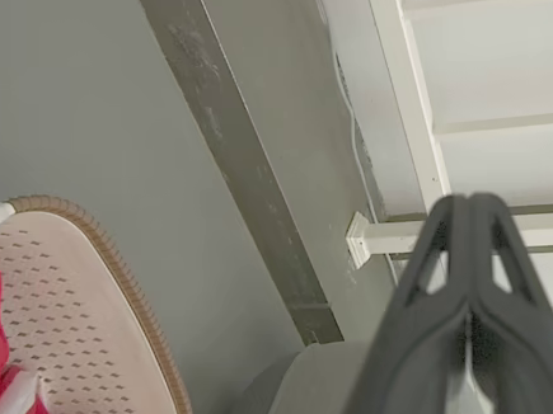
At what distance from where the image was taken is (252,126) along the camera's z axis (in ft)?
2.69

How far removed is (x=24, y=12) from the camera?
626 millimetres

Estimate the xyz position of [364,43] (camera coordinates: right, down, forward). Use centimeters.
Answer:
(14.8, -28.3, 106.4)

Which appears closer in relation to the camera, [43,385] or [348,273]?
[43,385]

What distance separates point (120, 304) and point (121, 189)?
223 millimetres

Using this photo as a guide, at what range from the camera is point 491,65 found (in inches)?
41.01

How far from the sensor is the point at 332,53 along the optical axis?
1048mm

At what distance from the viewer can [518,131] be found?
2.758 feet

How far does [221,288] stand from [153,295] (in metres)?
0.13

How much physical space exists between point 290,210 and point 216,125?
0.15 metres

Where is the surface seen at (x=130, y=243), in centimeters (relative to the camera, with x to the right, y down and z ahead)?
(-15.0, 3.8, 72.7)

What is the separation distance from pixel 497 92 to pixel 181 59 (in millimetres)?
578

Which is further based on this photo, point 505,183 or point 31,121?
point 505,183

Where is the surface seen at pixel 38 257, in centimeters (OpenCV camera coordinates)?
(-16.8, 3.6, 51.2)

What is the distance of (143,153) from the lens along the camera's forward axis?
75.2cm

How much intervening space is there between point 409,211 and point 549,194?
27.6 cm

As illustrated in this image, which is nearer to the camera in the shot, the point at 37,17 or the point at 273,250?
the point at 37,17

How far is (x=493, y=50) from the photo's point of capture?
3.352 ft

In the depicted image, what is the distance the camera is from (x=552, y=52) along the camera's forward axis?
0.99 metres

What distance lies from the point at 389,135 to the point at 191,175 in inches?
18.00

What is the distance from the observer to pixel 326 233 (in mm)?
987
